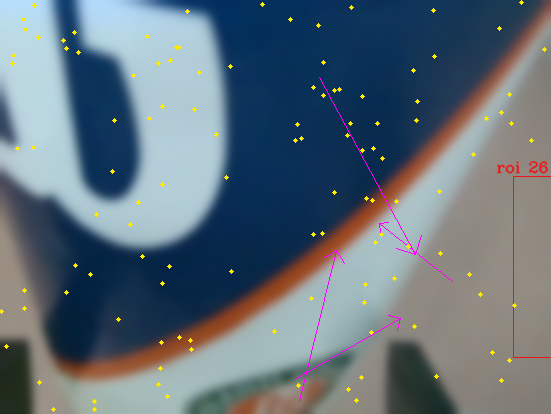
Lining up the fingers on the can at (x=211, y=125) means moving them 0.6 cm right and 7.2 cm up.
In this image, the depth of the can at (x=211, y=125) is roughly 8.0 cm.
